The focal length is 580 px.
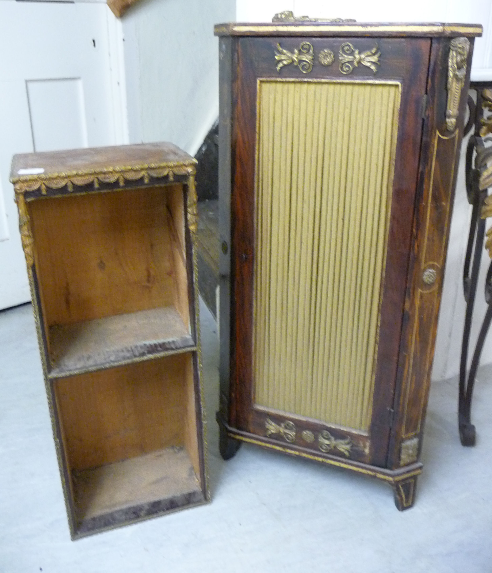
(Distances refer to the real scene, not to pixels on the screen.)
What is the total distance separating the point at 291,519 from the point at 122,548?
436mm

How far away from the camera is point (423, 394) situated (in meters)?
1.44

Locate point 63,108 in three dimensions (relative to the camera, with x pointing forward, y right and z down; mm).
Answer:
(2445, -770, -753)

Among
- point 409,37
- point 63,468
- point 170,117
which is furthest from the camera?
point 170,117

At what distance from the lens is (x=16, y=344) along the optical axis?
7.75ft

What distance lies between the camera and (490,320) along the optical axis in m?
1.75

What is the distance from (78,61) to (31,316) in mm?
1118

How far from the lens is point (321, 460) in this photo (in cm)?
155

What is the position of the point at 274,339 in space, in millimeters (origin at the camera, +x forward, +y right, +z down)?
(1506, 74, 137)

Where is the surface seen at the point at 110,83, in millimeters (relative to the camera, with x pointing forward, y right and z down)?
(2467, -577, -866)

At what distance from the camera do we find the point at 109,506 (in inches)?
60.0

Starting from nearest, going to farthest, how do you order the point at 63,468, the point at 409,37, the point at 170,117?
1. the point at 409,37
2. the point at 63,468
3. the point at 170,117

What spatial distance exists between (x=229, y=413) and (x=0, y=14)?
1737 mm

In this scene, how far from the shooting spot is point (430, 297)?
1351 mm

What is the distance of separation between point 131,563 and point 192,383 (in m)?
0.45

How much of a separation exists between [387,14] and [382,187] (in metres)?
0.68

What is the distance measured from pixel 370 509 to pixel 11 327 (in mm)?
1690

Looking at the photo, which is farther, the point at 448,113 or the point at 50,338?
the point at 50,338

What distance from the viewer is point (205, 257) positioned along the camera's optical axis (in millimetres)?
2328

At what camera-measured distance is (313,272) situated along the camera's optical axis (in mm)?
1403

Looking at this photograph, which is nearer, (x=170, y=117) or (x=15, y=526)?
(x=15, y=526)

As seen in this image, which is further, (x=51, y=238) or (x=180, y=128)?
(x=180, y=128)

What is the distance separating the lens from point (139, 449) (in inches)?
67.3
